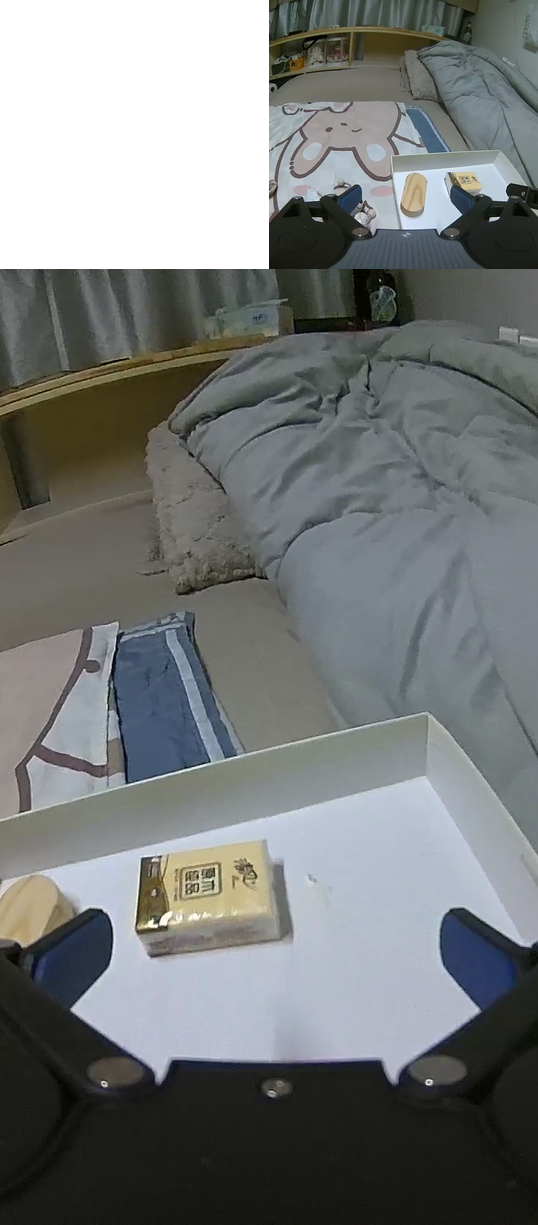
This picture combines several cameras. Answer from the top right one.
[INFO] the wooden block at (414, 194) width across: 4.4 cm
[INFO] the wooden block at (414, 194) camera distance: 28.1 cm
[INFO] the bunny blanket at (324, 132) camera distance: 40.1 cm
